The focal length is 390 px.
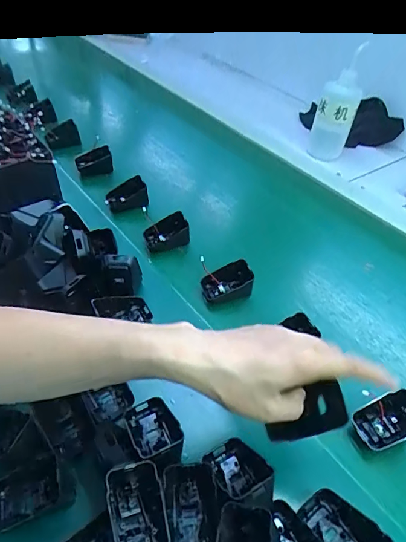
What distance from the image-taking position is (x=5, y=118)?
27.58 inches

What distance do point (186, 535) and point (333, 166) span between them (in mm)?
750

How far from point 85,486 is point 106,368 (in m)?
0.137

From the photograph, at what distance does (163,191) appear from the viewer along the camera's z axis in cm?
78.9

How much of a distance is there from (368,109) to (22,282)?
2.912ft

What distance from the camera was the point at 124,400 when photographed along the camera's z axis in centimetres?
41.2

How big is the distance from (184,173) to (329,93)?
352mm

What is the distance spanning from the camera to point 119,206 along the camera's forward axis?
68.5 cm

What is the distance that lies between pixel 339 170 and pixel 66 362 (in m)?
0.738

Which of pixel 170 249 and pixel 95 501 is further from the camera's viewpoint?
pixel 170 249

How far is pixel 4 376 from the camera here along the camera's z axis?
0.303m

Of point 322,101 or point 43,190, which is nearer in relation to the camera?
point 43,190

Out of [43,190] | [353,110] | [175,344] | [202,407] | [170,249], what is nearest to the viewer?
[175,344]

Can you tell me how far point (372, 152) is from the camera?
94.2 centimetres

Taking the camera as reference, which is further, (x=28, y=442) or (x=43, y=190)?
(x=43, y=190)

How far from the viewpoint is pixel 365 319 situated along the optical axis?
1.754 feet

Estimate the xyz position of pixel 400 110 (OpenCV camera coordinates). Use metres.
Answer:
(0.462, -0.375, 0.920)

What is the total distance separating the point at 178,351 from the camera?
0.293 meters

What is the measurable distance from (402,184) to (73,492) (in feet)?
2.684

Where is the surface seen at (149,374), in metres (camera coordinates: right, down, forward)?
(-0.040, 0.078, 0.297)

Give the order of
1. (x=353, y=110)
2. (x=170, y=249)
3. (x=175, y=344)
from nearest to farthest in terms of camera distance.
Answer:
(x=175, y=344)
(x=170, y=249)
(x=353, y=110)

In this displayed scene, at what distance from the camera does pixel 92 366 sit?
0.301 meters

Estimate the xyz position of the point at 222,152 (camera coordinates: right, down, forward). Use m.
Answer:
(0.039, -0.242, 0.802)
